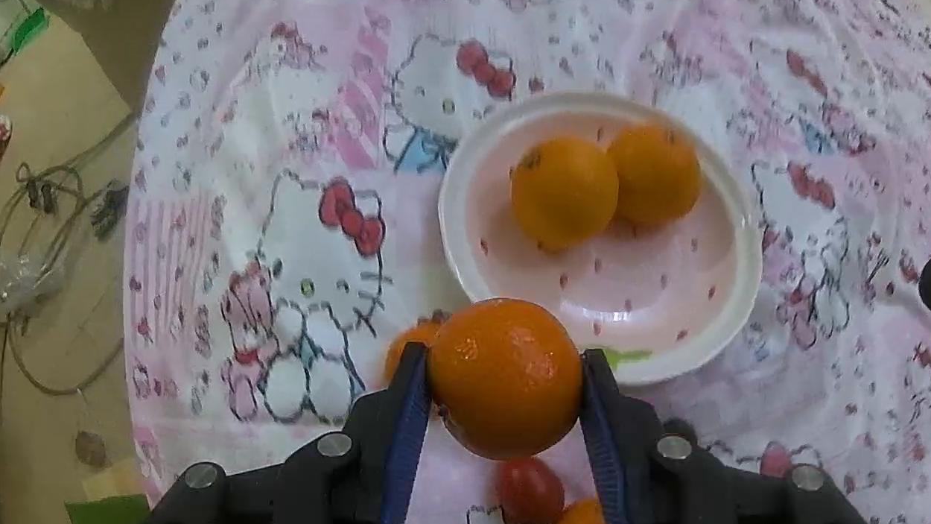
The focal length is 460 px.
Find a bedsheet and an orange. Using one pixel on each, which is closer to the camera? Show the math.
Bedsheet: pixel (321, 63), depth ~ 29.4 cm
Orange: pixel (506, 376), depth ~ 10.1 cm
Depths: 10.1 < 29.4
Closer to the camera: orange
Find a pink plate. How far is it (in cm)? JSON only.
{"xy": [649, 302], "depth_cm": 26.2}
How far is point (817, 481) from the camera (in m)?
0.060
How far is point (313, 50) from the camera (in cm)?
29.7
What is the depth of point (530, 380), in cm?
10.1
